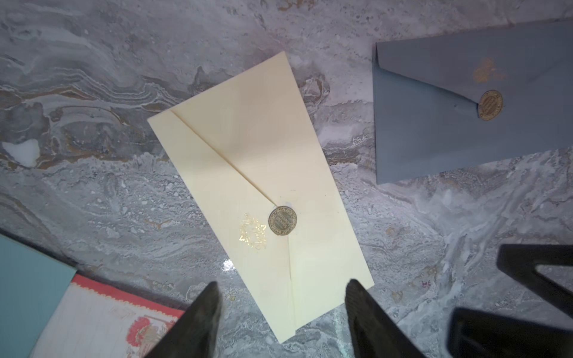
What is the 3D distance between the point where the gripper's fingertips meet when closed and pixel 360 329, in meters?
0.035

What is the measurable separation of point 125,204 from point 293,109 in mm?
148

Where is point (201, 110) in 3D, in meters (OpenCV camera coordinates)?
(-0.062, -0.046, 0.151)

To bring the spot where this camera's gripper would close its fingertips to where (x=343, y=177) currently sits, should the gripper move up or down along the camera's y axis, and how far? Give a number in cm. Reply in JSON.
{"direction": "up", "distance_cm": 4.9}

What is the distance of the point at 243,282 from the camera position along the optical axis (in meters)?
0.184

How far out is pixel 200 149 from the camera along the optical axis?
0.512ft

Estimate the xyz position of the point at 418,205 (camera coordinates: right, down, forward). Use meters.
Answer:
(0.132, 0.027, 0.197)

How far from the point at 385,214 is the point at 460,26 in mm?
162

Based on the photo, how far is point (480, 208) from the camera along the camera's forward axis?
20.9 centimetres

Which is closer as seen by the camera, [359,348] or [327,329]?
[359,348]

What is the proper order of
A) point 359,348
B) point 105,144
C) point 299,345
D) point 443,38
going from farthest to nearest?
point 299,345, point 443,38, point 105,144, point 359,348

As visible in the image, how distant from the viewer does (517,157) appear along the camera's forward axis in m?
0.203

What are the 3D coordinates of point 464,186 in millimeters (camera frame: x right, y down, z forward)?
(180, 10, 201)

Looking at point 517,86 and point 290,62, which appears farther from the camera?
point 517,86

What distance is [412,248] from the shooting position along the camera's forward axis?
0.206m

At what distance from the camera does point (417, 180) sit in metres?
0.191

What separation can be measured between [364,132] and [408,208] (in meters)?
0.085

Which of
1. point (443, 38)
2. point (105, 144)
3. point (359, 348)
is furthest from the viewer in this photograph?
point (443, 38)

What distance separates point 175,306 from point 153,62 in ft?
0.616

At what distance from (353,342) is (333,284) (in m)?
0.118

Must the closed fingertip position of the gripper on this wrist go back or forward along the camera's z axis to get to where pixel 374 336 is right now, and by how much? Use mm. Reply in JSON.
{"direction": "back", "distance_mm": 28}

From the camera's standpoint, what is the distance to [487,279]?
230 millimetres

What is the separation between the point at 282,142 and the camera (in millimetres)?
165

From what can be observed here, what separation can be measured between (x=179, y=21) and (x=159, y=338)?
24.3 centimetres

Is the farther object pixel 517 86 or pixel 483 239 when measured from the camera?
pixel 483 239

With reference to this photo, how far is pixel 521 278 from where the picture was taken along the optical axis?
0.121m

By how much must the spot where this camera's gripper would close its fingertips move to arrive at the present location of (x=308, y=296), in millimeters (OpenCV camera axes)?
(24, 61, 102)
